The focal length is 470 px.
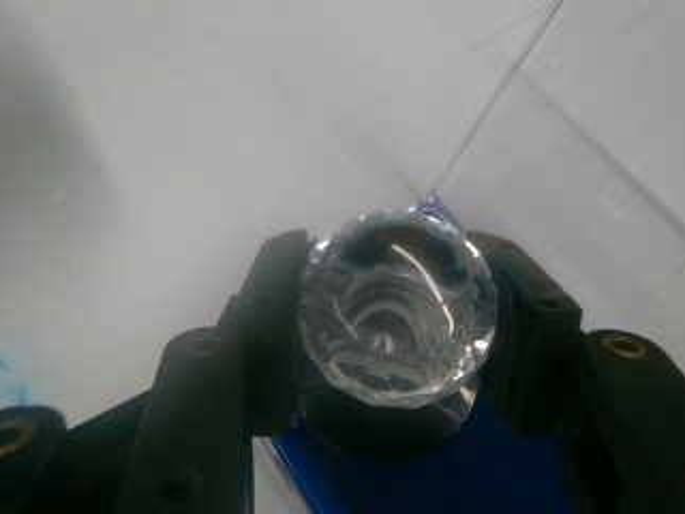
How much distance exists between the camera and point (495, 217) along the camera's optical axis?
6.64 inches

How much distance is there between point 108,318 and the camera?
15.9 cm

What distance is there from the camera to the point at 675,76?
0.19 m

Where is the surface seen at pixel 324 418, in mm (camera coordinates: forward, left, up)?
(92, 4, -32)

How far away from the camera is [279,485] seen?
0.451ft

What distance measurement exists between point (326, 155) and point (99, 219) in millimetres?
88

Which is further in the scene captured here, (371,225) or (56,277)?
(56,277)

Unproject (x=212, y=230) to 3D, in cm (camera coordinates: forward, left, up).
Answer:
(17.0, 4.7, 1.0)

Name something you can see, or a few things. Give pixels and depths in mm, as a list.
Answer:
- blue-lined box (452, 474): 125 mm

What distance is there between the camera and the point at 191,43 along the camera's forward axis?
0.20m

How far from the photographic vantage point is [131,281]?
6.45 inches

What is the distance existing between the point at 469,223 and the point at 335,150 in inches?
2.31

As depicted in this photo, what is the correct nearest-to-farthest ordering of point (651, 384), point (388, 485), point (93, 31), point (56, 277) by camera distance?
point (651, 384), point (388, 485), point (56, 277), point (93, 31)

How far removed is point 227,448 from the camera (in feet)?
0.17

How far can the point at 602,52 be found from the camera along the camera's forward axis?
0.20 metres

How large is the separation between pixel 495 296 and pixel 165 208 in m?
0.13

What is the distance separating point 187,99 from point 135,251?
0.227 ft

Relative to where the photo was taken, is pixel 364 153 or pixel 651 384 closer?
pixel 651 384
